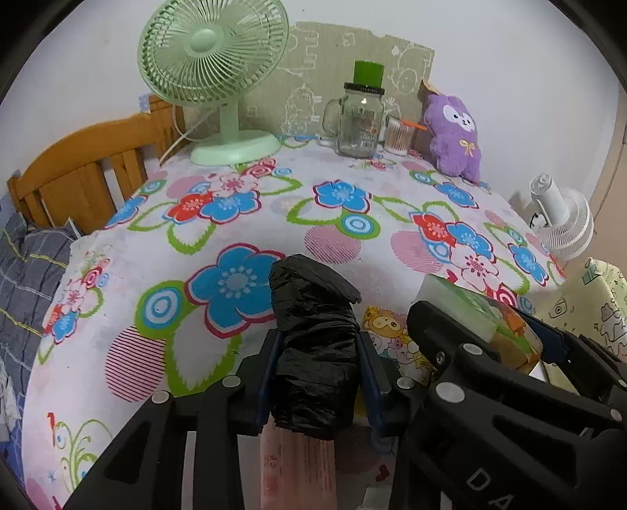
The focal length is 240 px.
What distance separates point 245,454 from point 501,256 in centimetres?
33.7

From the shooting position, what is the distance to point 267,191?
0.947 ft

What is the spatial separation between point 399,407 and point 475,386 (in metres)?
0.025

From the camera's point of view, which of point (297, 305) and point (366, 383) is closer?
point (366, 383)

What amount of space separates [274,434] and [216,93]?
38.0cm

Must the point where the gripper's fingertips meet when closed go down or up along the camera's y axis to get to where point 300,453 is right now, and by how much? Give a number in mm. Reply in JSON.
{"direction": "down", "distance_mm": 57}

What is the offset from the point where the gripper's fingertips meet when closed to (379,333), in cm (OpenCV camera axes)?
(3.7, 0.0, 0.5)

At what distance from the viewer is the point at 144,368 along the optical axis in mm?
126

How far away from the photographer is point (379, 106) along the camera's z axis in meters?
0.337

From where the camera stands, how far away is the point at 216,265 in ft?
0.643

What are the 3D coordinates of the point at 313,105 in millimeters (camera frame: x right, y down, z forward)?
(-6, -372, 437)

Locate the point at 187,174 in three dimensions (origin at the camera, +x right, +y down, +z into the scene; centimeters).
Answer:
(-20.7, -16.0, 32.4)

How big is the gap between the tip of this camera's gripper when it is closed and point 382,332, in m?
0.040

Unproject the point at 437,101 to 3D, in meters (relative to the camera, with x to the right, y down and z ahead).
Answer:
(0.267, -0.379, 0.379)

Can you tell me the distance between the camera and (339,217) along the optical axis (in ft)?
0.846

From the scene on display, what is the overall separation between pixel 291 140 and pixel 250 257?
0.364 meters

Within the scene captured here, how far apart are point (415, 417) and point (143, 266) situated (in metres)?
0.238

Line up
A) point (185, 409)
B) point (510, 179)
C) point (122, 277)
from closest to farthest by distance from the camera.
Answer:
point (185, 409) → point (122, 277) → point (510, 179)

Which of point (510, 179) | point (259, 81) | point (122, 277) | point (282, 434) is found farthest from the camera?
point (510, 179)

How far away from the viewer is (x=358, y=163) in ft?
1.255

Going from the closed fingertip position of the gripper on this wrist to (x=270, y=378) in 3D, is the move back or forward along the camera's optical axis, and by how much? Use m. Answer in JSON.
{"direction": "back", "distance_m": 0.047}

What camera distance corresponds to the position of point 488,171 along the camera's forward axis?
55.1cm

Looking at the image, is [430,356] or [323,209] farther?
[323,209]

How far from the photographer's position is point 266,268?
7.79 inches

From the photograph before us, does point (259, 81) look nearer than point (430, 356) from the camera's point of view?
No

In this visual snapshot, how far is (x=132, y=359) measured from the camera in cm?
12.8
